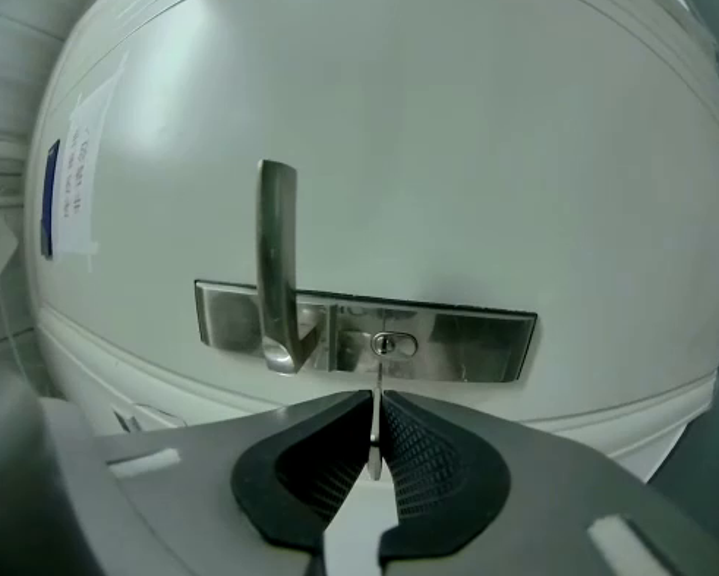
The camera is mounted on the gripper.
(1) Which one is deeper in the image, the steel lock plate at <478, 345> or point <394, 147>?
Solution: the steel lock plate at <478, 345>
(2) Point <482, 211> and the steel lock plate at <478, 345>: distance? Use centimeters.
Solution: roughly 10.3 cm
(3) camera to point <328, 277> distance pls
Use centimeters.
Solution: roughly 16.0 cm
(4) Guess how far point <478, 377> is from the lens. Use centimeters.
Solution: roughly 16.5 cm
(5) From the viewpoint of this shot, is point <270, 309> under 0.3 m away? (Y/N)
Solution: Y
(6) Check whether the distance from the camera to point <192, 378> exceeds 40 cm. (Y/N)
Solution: N
